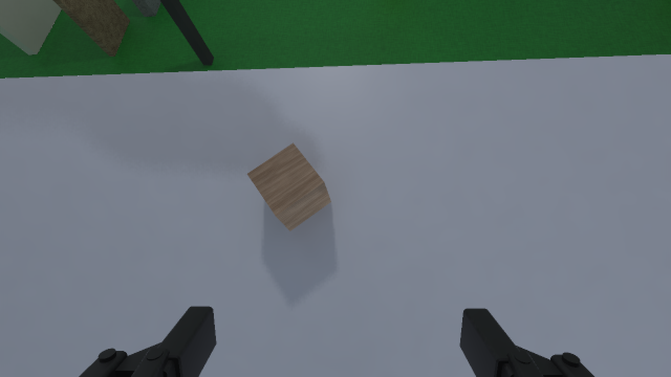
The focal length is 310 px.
To line the hand up with the block at pixel (290, 186), how far left or right, and how far up or down? Answer in a sentence.
Answer:
For the TCP to aim directly at the block at pixel (290, 186), the required in-plane correction is 3.9cm left and 2.9cm up.
Along the gripper's axis, how far is the block at pixel (290, 186) ahead of the jaws? Answer in a sentence.
Answer:
Depth-wise, along the approach, the block at pixel (290, 186) lies in front of the fingers by 13.8cm.
quick check: the spot at pixel (375, 354) left or right of the tool tip
Answer in a sentence.
Answer:
To bring the tool in line with the spot at pixel (375, 354), nudge it right.
